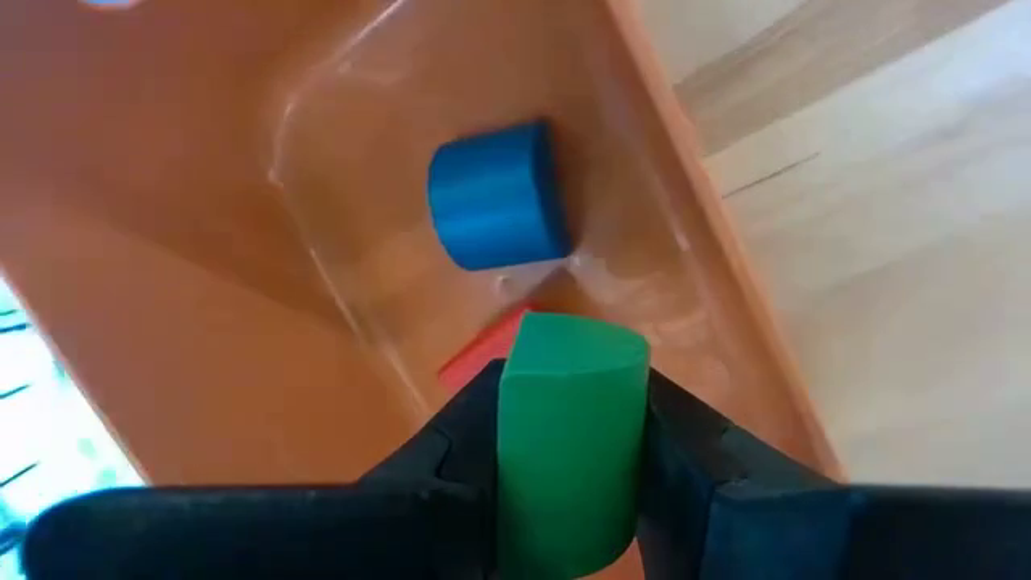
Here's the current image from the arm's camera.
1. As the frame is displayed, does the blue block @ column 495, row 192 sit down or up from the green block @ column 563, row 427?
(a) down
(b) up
b
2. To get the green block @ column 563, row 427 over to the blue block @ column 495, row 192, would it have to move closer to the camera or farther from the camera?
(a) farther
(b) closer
a
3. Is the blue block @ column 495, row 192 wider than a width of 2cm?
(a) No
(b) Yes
b
